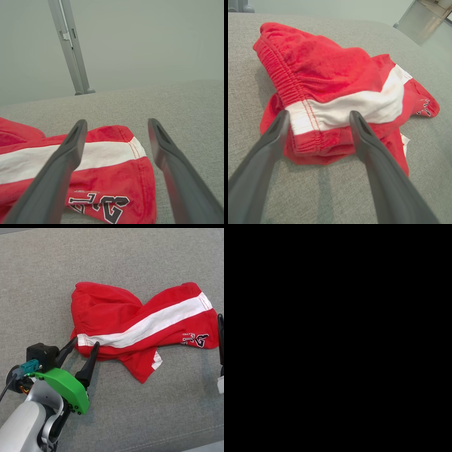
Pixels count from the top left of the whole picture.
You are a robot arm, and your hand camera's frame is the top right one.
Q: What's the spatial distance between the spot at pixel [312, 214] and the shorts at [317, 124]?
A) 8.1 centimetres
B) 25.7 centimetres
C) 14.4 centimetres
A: A)
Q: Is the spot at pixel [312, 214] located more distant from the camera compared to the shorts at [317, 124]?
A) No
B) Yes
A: B)
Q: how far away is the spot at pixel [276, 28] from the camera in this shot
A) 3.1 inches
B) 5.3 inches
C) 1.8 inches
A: B)
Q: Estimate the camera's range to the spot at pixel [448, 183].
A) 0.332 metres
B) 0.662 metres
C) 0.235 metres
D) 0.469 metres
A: C)
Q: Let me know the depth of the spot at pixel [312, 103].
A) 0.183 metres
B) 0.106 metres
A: B)
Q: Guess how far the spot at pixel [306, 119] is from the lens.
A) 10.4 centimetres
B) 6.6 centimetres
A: A)
